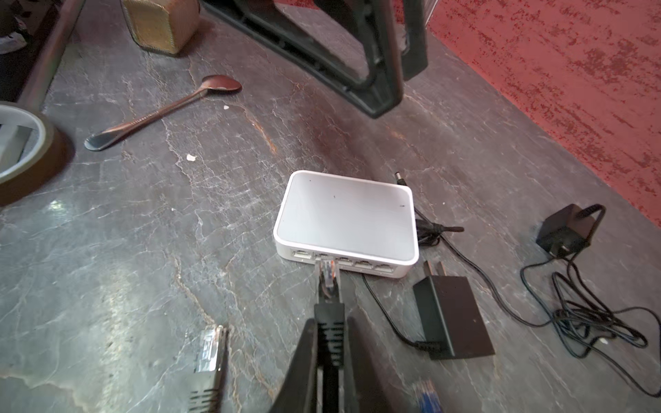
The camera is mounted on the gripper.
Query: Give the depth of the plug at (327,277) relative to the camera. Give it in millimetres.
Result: The depth is 109 millimetres.
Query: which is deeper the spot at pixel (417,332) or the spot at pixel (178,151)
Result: The more distant is the spot at pixel (178,151).
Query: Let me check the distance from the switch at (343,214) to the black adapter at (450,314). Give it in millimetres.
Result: About 97 millimetres apart.
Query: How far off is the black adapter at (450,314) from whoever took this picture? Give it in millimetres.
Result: Around 158 millimetres.
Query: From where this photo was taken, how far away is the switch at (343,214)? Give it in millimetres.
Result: The switch at (343,214) sits about 178 millimetres away.
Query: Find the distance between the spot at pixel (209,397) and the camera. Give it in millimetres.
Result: About 118 millimetres from the camera.
